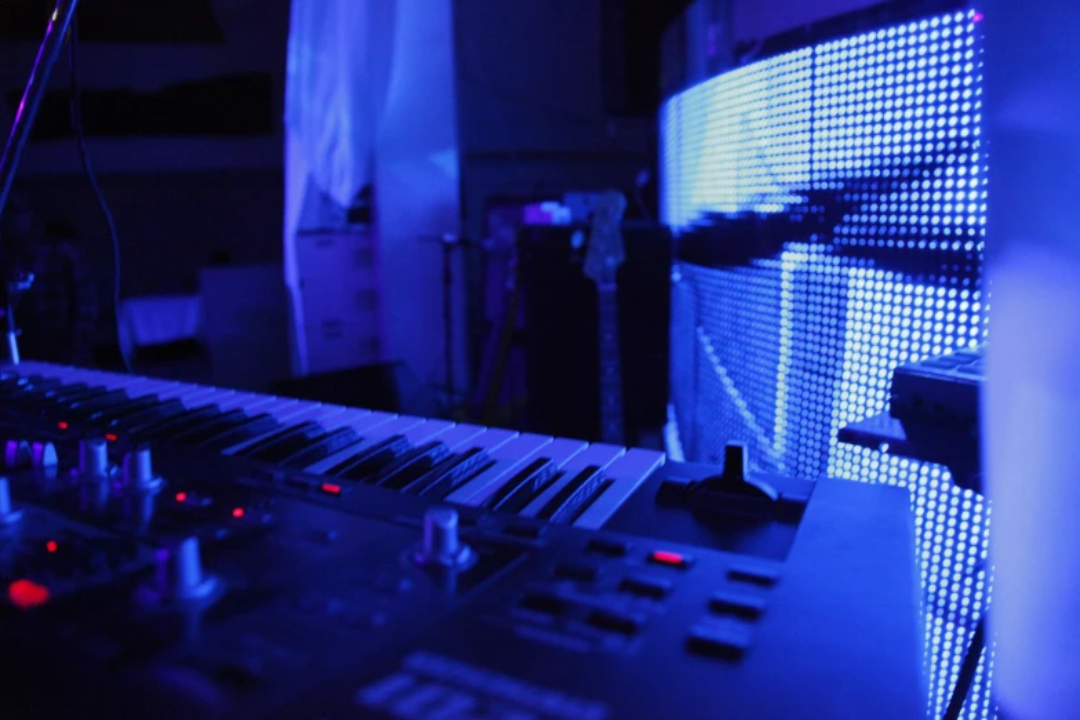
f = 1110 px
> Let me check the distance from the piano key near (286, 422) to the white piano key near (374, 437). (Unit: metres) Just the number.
0.098
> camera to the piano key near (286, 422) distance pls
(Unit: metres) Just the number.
0.982
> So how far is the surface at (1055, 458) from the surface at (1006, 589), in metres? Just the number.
0.115
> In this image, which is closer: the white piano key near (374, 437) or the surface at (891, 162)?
white piano key near (374, 437)
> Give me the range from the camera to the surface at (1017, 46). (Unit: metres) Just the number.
0.791
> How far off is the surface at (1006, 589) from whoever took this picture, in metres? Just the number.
0.824
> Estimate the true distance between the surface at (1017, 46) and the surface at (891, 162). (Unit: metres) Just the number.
0.573
